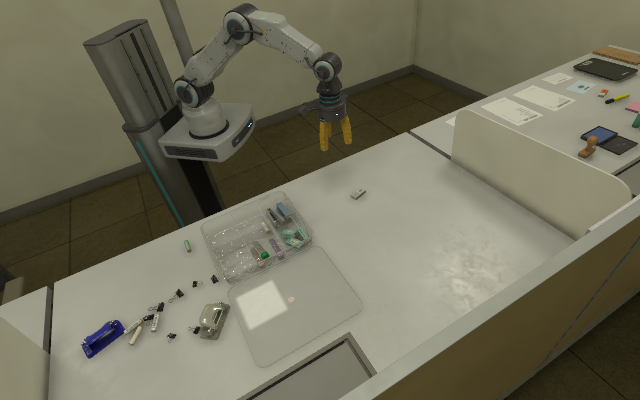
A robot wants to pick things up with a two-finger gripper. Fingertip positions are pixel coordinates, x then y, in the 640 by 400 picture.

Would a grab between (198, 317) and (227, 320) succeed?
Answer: Yes

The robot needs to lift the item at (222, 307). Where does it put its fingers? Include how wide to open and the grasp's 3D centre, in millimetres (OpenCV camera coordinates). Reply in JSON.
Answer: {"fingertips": [[197, 321], [225, 324]], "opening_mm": 81, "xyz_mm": [-286, 325, 917]}

